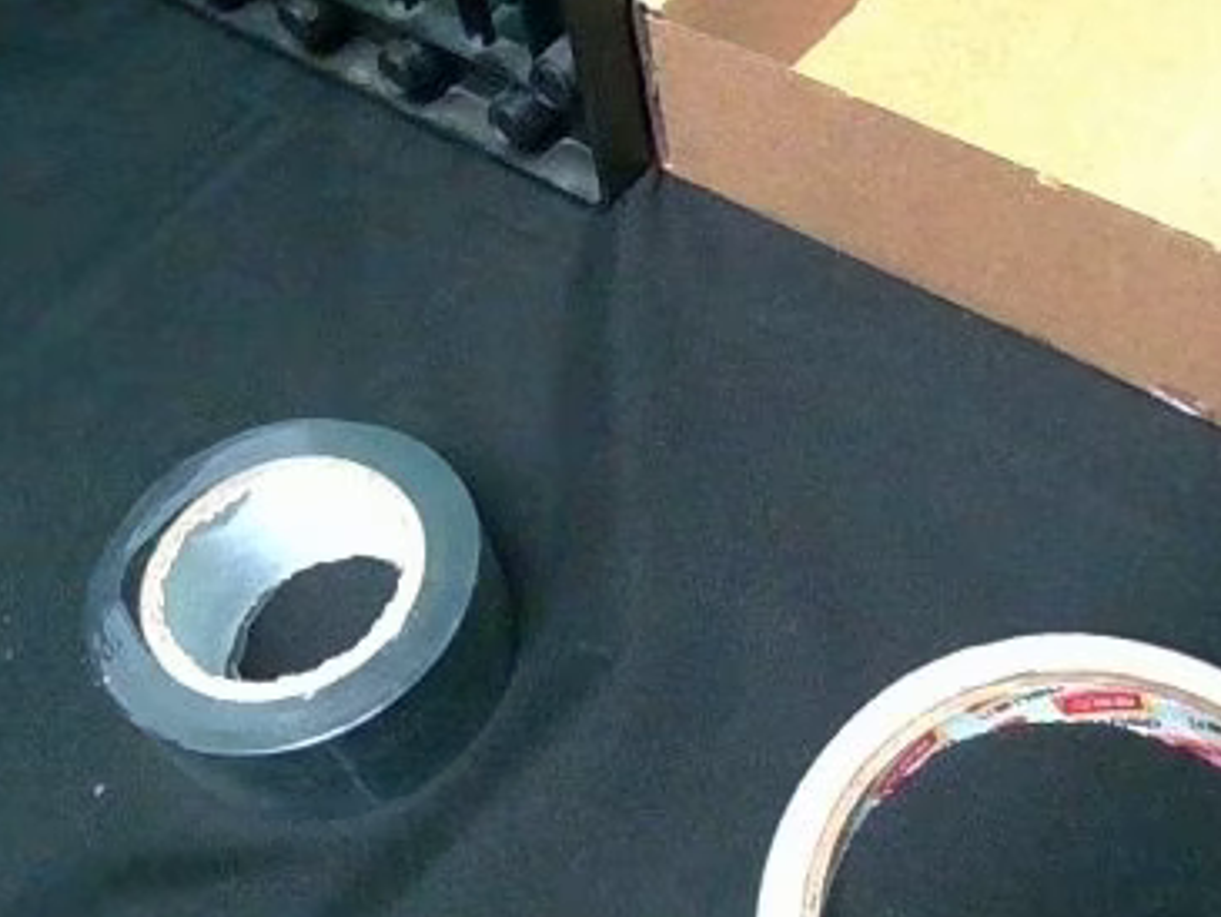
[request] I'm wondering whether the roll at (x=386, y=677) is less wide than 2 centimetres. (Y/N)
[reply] N
